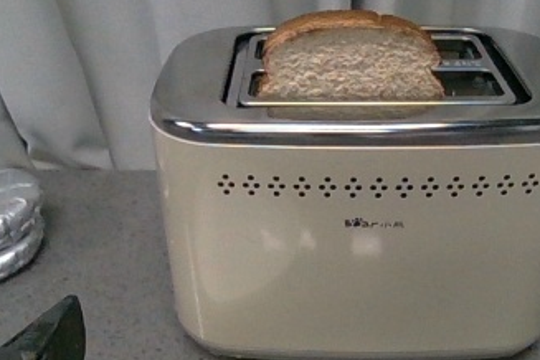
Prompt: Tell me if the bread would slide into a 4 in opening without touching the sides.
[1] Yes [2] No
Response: [1] Yes

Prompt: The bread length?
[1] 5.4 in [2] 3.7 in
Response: [2] 3.7 in

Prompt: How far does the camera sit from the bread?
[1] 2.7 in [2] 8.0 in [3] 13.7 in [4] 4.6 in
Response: [3] 13.7 in

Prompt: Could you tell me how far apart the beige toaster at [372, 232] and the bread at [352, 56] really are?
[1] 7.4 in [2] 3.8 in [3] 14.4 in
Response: [2] 3.8 in

